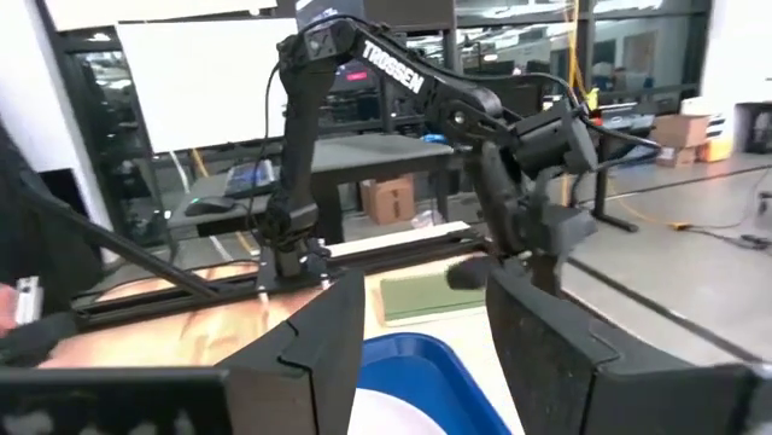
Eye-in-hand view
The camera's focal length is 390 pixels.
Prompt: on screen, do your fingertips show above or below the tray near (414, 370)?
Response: In the picture, the fingertips are above the tray near (414, 370).

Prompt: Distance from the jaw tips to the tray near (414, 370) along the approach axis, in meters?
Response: Roughly 0.273 meters ahead of the tips.

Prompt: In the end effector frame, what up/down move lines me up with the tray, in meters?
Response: Looks like 0.277 meters down.

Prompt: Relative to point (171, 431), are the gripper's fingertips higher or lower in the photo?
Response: The gripper's fingertips are higher in the photo.

